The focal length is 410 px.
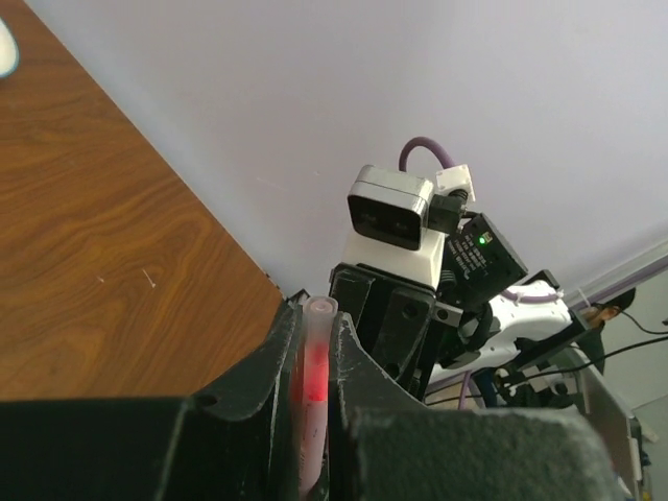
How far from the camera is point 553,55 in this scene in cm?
58.7

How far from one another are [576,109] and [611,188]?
0.147 metres

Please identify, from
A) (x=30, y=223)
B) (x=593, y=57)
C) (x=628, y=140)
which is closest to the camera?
(x=30, y=223)

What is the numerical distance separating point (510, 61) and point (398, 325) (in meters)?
0.546

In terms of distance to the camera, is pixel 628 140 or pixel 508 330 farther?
pixel 628 140

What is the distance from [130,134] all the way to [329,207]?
33.1 centimetres

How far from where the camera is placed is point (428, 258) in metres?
0.234

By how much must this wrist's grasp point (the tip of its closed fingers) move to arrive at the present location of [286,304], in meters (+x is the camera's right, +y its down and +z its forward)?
(-0.086, 0.063, 0.558)

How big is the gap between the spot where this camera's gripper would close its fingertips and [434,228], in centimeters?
10.9

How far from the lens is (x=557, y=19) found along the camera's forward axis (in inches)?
22.35

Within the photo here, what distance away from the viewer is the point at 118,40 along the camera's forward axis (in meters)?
0.644

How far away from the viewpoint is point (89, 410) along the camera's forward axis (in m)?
0.034

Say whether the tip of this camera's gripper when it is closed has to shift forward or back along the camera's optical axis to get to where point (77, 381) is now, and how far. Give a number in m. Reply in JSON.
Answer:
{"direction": "forward", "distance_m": 0.186}

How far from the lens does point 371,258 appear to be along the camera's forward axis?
0.806ft

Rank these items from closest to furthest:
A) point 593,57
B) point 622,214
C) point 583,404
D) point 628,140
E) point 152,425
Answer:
point 152,425 < point 593,57 < point 628,140 < point 622,214 < point 583,404

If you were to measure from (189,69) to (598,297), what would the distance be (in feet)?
2.604

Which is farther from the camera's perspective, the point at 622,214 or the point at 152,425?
the point at 622,214

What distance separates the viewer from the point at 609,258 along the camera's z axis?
70.5 cm

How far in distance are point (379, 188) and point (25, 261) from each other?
1.087 ft

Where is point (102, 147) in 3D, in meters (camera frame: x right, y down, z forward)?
(-0.314, -0.140, 0.532)

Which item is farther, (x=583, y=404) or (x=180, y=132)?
(x=583, y=404)

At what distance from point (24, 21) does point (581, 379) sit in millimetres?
1104

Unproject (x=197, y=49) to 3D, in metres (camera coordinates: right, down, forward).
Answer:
(-0.227, -0.324, 0.639)

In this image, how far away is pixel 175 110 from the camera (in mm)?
677

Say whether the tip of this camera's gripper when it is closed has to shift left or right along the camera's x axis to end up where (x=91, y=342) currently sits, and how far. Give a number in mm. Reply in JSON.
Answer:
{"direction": "left", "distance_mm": 217}

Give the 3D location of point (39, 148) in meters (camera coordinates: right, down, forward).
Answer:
(-0.329, -0.115, 0.439)

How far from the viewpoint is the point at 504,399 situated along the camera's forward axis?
4.424 feet
